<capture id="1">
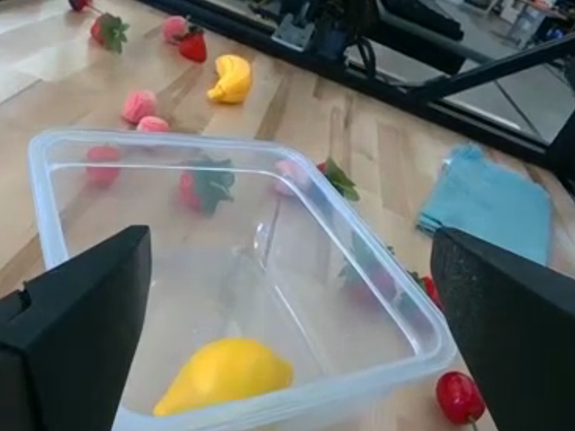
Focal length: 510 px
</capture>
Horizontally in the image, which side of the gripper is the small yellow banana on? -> Left
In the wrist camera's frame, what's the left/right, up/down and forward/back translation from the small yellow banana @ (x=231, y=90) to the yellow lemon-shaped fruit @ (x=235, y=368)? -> Right: 12 mm; down: 158 mm; back: 333 mm
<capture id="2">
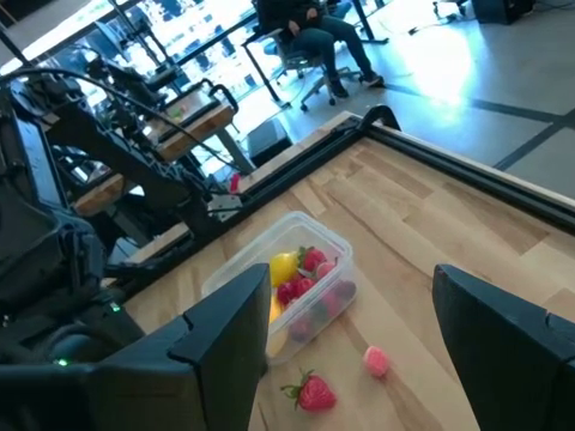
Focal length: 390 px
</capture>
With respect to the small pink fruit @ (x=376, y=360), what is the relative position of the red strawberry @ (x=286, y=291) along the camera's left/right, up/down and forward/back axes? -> Left: 96 mm; up: 41 mm; forward: 118 mm
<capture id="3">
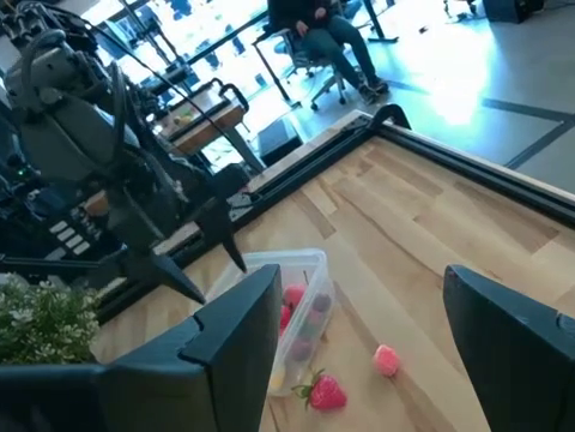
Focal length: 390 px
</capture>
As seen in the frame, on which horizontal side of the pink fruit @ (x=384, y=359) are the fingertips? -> Left
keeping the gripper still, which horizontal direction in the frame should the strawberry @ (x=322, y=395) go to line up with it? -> Right
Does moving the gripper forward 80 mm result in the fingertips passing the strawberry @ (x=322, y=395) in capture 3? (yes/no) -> No
